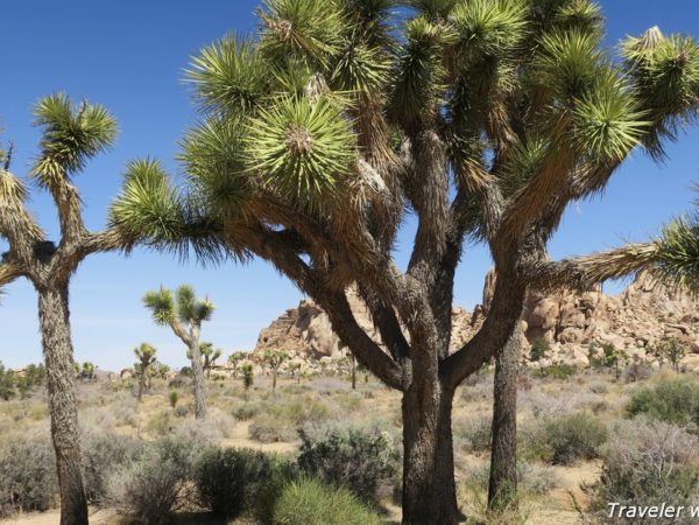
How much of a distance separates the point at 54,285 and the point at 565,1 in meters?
7.60

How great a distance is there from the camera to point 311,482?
7.62 metres

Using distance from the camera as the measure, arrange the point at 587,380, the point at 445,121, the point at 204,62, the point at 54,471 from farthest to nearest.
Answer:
the point at 587,380 → the point at 54,471 → the point at 445,121 → the point at 204,62

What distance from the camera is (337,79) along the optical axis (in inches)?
272

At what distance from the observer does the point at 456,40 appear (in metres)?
7.12

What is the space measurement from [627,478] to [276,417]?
46.9 feet

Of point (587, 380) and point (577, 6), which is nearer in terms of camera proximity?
point (577, 6)

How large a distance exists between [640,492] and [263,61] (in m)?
6.30

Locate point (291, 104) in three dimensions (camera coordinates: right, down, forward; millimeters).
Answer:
(-515, -1409, 5730)

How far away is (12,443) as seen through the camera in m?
11.6

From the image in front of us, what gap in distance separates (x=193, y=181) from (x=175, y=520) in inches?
210

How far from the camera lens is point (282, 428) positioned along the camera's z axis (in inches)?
755

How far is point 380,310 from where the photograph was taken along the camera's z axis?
820 cm

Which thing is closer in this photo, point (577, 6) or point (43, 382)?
point (577, 6)

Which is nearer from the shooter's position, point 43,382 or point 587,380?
point 587,380

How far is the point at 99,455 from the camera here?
11570 mm

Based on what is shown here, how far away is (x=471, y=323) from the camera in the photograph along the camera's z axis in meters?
78.0

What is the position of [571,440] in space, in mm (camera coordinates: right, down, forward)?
(4918, 3936, 14227)

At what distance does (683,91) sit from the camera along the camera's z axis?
6.82 meters

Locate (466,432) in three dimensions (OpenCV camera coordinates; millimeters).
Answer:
(2981, 4315, 16344)

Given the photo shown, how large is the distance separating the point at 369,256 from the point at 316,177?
4.95 feet

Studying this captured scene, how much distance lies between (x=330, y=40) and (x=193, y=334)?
57.8 ft

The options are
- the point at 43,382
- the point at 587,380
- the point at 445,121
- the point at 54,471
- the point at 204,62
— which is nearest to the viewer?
the point at 204,62
